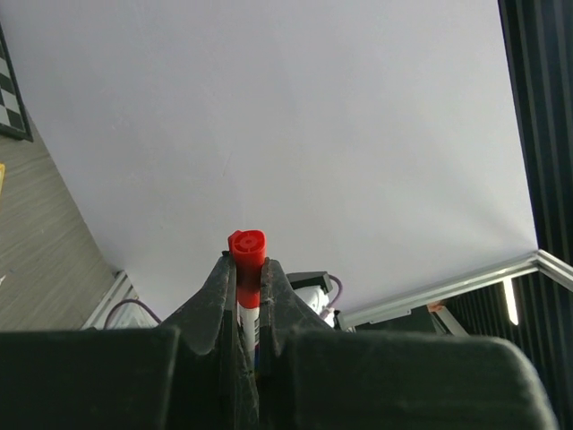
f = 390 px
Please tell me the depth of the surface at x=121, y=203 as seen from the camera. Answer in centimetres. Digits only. 81.2
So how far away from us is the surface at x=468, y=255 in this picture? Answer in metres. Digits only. 0.916
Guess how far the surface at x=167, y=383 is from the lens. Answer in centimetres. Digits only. 3.5
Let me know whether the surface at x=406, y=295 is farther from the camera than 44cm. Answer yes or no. Yes.
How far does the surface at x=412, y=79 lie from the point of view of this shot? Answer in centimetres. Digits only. 78.2
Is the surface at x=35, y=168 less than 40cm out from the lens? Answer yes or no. No.
